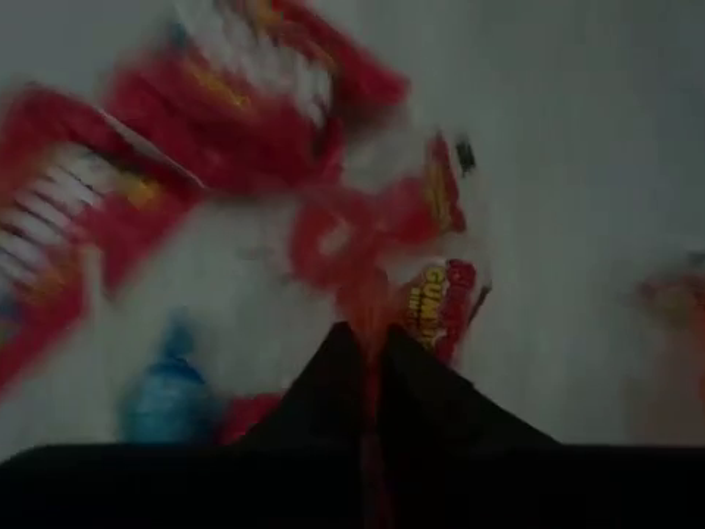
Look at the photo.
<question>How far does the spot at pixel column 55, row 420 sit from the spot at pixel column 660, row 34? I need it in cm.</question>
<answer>about 21 centimetres</answer>
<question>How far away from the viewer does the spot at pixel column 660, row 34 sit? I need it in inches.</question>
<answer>about 6 inches</answer>
